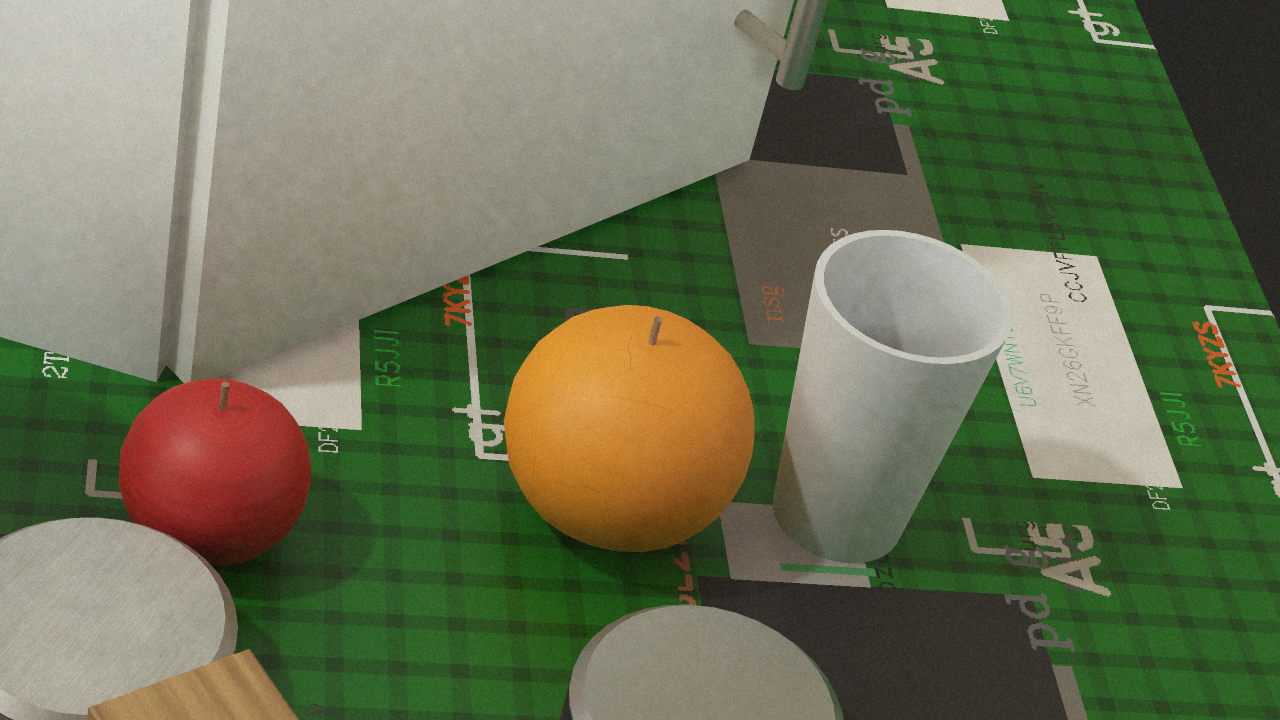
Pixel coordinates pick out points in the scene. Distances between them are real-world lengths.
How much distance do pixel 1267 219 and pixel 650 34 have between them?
1401 mm

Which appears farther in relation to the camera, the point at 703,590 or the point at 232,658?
the point at 703,590

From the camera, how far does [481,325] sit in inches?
35.42

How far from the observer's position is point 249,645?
0.765 metres

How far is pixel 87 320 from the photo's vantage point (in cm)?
83.3

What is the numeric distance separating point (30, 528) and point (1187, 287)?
0.492 meters

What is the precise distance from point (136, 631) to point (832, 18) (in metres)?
0.509

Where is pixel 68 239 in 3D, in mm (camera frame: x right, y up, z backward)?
(-189, 40, -812)

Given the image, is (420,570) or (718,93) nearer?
(420,570)

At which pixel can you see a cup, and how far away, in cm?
[879,394], 78.3 cm

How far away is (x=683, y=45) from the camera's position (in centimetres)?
92.0

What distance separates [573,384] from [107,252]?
6.43 inches

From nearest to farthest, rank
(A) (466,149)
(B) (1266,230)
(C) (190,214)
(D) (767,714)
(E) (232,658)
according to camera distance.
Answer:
(E) (232,658)
(D) (767,714)
(C) (190,214)
(A) (466,149)
(B) (1266,230)

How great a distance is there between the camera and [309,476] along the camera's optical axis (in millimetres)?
778

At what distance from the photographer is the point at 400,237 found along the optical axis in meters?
0.871

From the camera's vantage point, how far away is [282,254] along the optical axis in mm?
830

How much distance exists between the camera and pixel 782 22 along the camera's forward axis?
0.958 m

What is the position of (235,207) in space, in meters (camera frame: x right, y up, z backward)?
(-0.131, 0.050, -0.798)
